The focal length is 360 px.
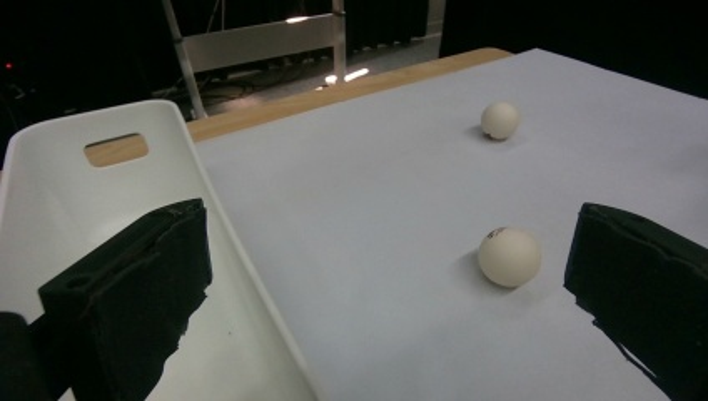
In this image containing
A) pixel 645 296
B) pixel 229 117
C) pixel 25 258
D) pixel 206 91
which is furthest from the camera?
pixel 206 91

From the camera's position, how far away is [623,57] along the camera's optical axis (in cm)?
83.3

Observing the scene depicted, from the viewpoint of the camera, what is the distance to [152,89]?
1.810m

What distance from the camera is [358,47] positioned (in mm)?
2478

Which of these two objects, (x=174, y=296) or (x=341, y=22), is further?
(x=341, y=22)

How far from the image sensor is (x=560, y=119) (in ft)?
1.446

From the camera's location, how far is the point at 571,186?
0.340m

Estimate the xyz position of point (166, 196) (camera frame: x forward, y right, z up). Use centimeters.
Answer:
(30.3, -15.8, 0.4)

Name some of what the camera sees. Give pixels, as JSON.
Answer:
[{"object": "long white bin", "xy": [219, 226]}]

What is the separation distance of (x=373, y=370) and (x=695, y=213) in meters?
0.313

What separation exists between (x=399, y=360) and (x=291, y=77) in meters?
2.135

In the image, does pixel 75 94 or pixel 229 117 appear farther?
pixel 75 94

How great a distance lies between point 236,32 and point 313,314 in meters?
1.660

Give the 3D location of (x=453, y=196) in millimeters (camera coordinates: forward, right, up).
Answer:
(329, 90, 4)

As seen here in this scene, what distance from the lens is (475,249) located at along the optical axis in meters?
0.280

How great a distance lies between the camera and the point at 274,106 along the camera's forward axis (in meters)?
0.519

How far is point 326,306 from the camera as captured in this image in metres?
0.241

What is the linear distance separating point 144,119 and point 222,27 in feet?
5.875
